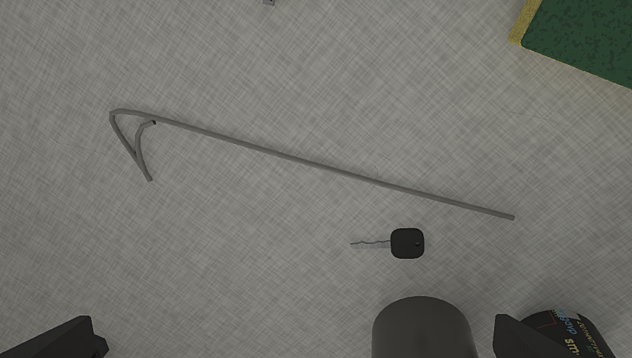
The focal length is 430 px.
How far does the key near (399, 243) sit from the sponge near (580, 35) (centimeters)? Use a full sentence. The direct distance between the sponge near (580, 35) and the key near (399, 243) works out to 18.8cm.
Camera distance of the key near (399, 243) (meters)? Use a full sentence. The distance between the lens and the key near (399, 243) is 0.347m.
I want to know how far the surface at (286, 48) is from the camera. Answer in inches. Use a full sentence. Measured from the camera, the surface at (286, 48) is 11.9in away.
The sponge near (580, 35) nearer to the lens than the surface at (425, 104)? yes
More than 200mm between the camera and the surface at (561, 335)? yes
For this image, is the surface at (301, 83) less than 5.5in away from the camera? no
